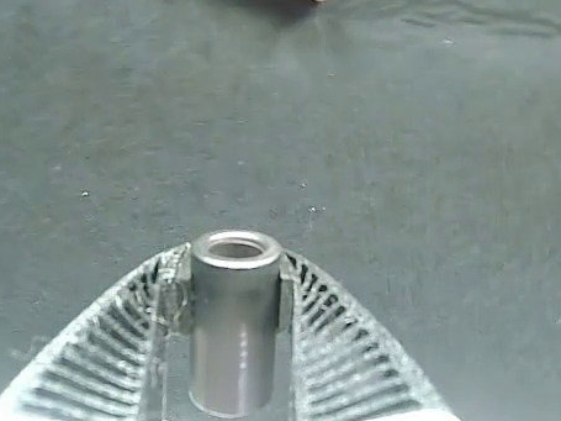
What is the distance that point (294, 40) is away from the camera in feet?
1.028

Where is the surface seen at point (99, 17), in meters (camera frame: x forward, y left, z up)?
(0.288, 0.096, 0.102)

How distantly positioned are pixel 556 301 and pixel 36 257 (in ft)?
0.939

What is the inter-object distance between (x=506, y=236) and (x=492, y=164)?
0.137ft

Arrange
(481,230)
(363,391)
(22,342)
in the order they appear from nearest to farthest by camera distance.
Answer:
(363,391) → (22,342) → (481,230)

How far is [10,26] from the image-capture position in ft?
0.913

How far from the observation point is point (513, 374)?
0.327 m

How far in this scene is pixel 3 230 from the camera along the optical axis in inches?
10.46

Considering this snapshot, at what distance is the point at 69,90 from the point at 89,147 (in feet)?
0.103

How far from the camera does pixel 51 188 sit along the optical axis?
0.895ft

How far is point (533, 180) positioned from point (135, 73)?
0.779 ft

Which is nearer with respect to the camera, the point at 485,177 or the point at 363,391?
the point at 363,391

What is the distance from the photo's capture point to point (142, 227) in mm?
282

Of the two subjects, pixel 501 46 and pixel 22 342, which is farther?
pixel 501 46

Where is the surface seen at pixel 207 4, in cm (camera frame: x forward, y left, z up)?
(30.5, 4.0, 11.5)

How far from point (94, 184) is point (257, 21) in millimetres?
128

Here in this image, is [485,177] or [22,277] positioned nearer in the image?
[22,277]

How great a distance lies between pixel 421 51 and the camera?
33.2cm

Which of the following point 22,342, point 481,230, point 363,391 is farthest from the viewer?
point 481,230

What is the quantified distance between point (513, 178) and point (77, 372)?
30.1 centimetres

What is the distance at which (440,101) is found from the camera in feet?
1.087

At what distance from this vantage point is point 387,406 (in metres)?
0.091

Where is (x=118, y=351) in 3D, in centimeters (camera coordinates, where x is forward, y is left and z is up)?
(9.8, 2.8, -2.4)
